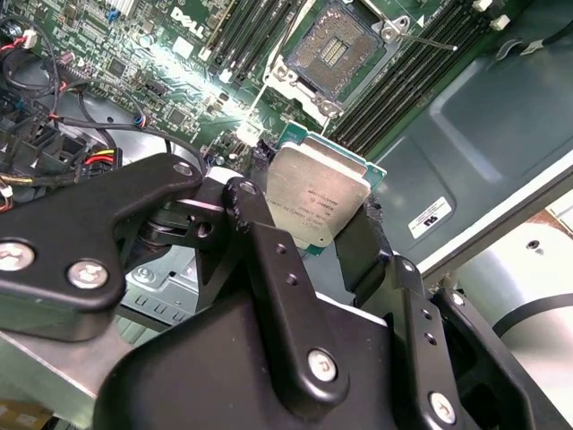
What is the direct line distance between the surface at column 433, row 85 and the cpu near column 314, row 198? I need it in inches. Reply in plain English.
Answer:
The surface at column 433, row 85 and the cpu near column 314, row 198 are 7.9 inches apart.
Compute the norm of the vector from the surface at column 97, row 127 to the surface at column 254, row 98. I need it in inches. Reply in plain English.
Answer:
Measured in 3D, the distance from the surface at column 97, row 127 to the surface at column 254, row 98 is 5.2 inches.
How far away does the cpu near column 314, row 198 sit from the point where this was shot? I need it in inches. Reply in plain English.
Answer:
The scene depth at the cpu near column 314, row 198 is 5.8 inches.
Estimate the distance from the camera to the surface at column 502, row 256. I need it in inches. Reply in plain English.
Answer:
The range from the camera to the surface at column 502, row 256 is 14.5 inches.
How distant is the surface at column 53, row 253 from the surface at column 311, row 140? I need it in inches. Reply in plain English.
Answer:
A straight line from the surface at column 311, row 140 to the surface at column 53, row 253 would be 4.0 inches long.
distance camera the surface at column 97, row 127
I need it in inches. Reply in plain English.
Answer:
The surface at column 97, row 127 has a depth from the camera of 11.5 inches.
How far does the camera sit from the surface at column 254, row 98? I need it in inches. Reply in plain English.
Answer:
The surface at column 254, row 98 appears at a camera distance of 11.6 inches.
